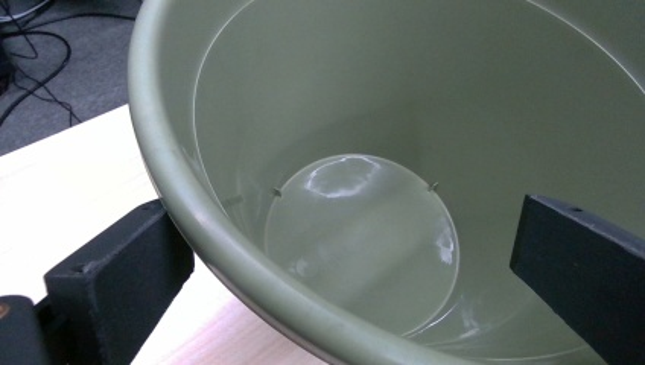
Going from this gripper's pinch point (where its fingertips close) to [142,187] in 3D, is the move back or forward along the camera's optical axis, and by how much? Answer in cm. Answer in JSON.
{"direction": "forward", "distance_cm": 17.9}

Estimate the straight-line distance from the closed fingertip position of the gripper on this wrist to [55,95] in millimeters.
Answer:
1485

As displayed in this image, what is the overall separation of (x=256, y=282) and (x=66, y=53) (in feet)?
5.46

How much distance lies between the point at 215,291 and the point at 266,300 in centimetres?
21.3

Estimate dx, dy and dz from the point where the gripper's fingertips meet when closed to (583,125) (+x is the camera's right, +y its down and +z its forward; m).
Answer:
(0.118, -0.036, 0.047)

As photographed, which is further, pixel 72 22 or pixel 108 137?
pixel 72 22

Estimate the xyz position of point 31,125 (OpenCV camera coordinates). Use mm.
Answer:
(-990, -195, 1113)

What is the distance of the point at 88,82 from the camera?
1.23 m

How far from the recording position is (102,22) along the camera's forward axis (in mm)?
1398

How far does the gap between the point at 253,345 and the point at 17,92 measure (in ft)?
4.83

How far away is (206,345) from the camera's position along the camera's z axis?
0.23 metres

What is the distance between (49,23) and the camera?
53.76 inches

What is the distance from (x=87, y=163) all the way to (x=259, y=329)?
0.718 feet

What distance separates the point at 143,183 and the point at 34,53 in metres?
1.46

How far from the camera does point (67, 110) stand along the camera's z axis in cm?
115.6

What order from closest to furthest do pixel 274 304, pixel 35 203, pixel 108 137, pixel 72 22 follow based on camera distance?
pixel 274 304 → pixel 35 203 → pixel 108 137 → pixel 72 22

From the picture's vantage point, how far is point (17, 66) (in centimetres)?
123.6

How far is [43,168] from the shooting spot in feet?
0.97

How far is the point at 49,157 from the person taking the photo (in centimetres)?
30.1

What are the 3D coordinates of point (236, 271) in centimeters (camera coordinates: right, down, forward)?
(-1.7, 1.7, 6.5)

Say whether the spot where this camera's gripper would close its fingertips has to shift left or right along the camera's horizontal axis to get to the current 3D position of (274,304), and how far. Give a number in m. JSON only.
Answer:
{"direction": "left", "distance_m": 0.019}

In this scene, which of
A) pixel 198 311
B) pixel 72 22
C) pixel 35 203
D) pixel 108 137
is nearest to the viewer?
pixel 198 311

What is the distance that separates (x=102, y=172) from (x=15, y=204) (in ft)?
0.23

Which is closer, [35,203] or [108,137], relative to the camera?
[35,203]

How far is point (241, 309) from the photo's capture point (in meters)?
0.25

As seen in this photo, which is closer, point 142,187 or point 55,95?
point 142,187

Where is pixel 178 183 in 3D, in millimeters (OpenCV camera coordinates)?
(-32, 0, 73)
